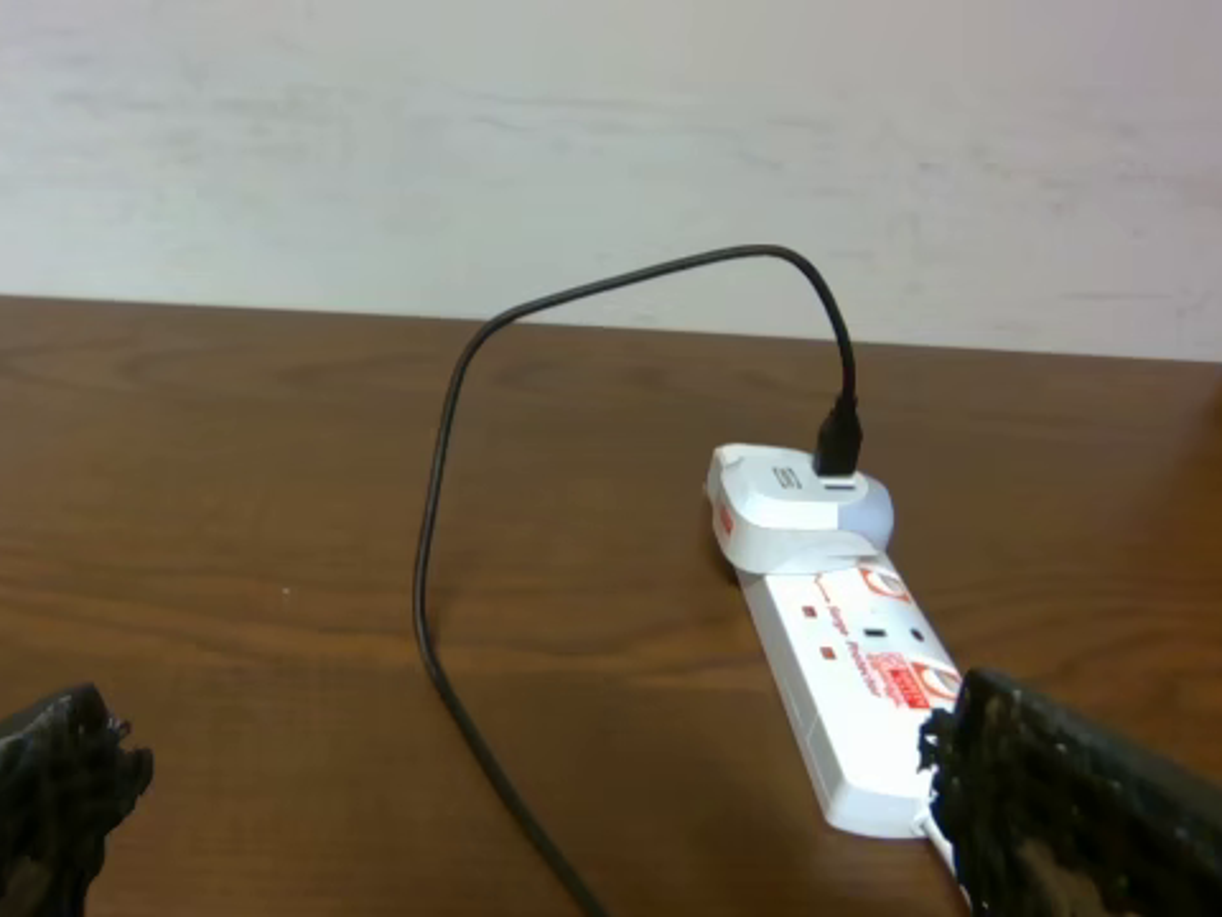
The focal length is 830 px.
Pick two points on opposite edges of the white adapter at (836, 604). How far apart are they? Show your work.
True size ≈ 16.1 cm
Opposite edges: (776, 450), (925, 832)
Size in the image = √((925 - 776)² + (832 - 450)²) = 410 px
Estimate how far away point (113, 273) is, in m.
0.595
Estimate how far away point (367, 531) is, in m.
0.385
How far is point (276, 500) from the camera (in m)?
0.404
